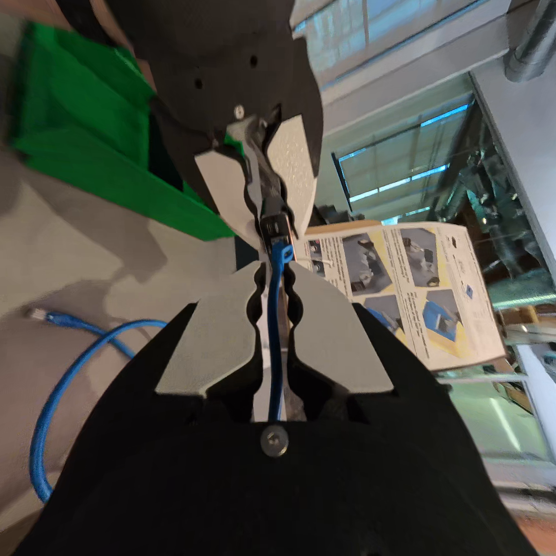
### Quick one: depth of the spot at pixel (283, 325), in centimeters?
~78.4 centimeters

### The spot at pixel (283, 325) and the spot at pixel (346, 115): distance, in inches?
~125.2 inches

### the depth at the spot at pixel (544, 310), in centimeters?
~302.2 centimeters

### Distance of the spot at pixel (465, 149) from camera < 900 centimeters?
Yes

